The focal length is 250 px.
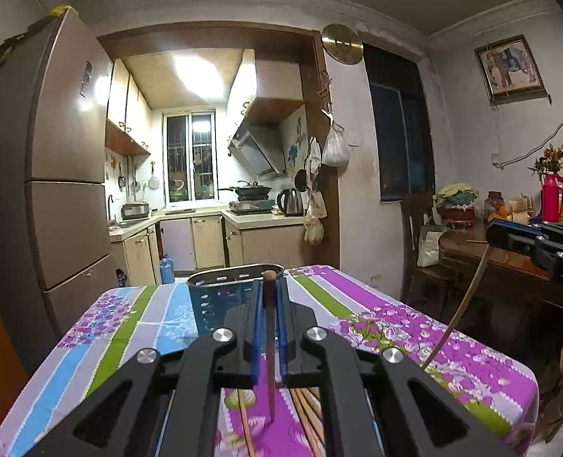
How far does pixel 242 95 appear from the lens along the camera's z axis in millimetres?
1962

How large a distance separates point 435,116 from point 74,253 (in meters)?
2.755

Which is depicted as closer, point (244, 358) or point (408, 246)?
point (244, 358)

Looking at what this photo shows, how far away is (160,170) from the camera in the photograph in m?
3.045

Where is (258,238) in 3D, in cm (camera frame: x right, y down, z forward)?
(-15.2, 6.8, 163.9)

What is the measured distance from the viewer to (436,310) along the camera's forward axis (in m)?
1.608

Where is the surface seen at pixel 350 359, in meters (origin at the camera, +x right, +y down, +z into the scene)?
(0.022, 0.040, 0.065)

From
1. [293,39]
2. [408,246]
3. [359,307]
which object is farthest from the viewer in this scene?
[408,246]

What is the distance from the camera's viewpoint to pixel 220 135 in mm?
3332

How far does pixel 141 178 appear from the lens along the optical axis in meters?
2.946

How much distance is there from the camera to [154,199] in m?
3.058

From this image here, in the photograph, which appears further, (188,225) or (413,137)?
(188,225)

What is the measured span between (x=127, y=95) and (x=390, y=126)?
234.0cm

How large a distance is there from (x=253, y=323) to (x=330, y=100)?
158.6cm

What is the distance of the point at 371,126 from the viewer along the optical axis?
59.37 inches

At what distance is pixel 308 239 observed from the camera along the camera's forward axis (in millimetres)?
1585

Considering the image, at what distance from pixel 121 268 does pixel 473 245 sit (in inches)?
78.87

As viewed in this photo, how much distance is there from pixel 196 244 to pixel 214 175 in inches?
43.56

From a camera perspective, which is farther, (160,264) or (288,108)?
(160,264)

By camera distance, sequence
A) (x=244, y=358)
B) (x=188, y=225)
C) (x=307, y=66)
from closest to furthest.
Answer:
(x=244, y=358) < (x=307, y=66) < (x=188, y=225)

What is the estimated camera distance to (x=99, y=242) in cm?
87.9

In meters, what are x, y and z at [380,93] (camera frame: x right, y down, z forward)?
(0.785, -1.051, 1.595)

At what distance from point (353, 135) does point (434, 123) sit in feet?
3.632
